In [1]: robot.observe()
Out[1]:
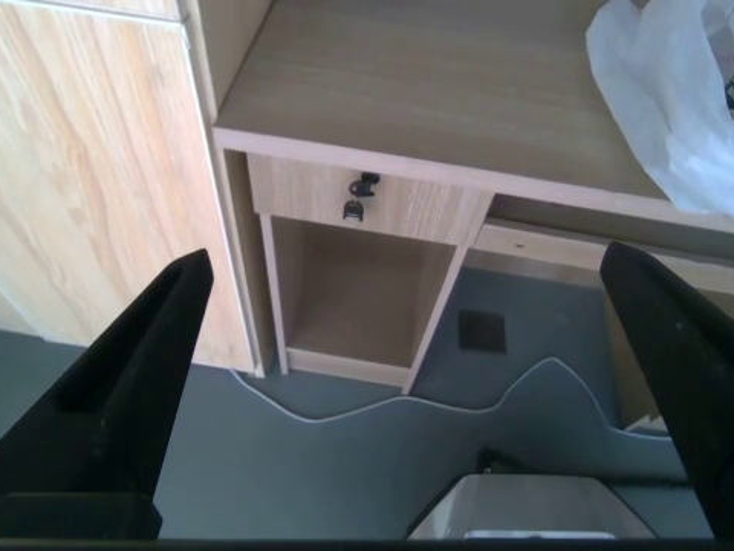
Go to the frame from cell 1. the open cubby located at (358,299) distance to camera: 1.131 meters.
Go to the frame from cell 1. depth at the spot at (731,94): 0.550 meters.
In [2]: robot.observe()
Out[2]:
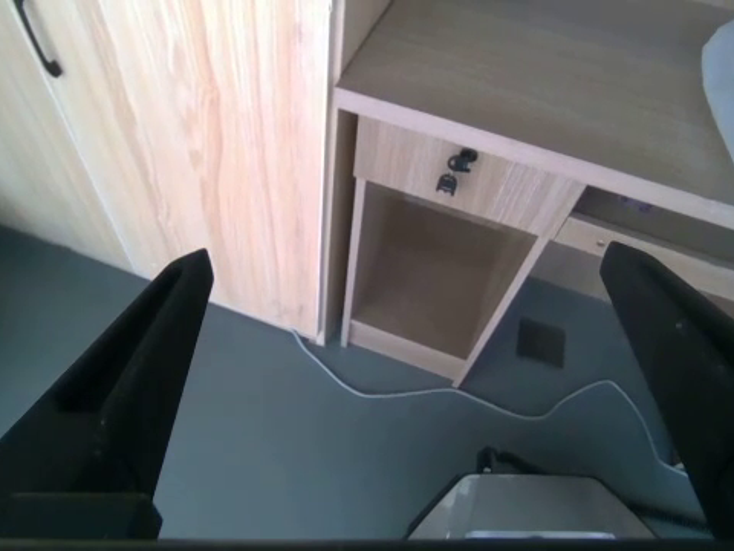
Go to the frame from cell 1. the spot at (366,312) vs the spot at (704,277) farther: The spot at (366,312).
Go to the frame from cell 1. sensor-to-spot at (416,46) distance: 0.689 meters.
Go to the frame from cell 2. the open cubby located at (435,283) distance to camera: 1.180 meters.
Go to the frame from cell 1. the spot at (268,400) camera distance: 1.112 meters.
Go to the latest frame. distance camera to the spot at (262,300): 1.065 meters.
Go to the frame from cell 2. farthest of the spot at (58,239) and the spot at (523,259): The spot at (58,239).
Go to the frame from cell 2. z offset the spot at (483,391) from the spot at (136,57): 0.501 meters.
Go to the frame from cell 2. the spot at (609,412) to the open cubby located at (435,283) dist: 0.502 meters.
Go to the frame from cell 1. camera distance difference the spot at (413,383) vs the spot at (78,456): 1.091 meters.
